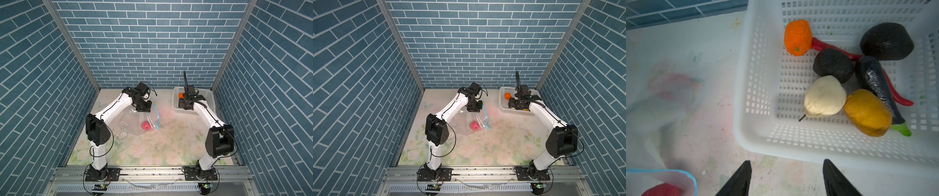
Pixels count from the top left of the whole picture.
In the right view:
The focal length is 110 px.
Q1. Determine the left-right offset of the white basket @ (744, 85) from the fingertips.
A1. left by 62 mm

Q2. Along the gripper's forward direction, how far do the fingertips have left to the white basket @ (744, 85)?
A2. 106 mm

Q3. Where is the cream pear @ (824, 96) vertically relative to where my hand is pointing, in the wrist camera image?
A3. up by 10 mm

Q4. How far is the cream pear @ (824, 96) laterally from where the fingertips are?
A4. right by 69 mm

Q5. Tool tip moves 200 mm along its heading. Still short of the cream pear @ (824, 96) afterwards?
A5. no

